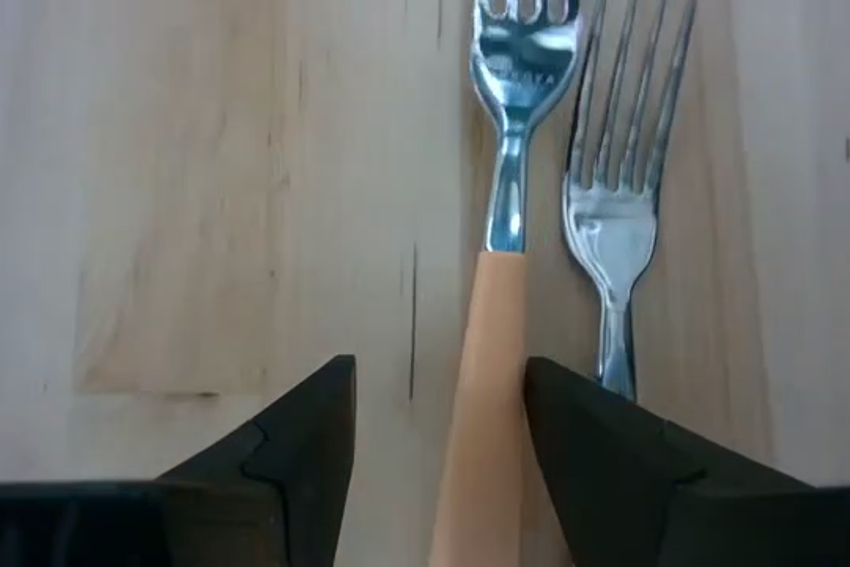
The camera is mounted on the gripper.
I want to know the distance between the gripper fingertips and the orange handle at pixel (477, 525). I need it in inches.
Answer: Approx. 1.3 inches
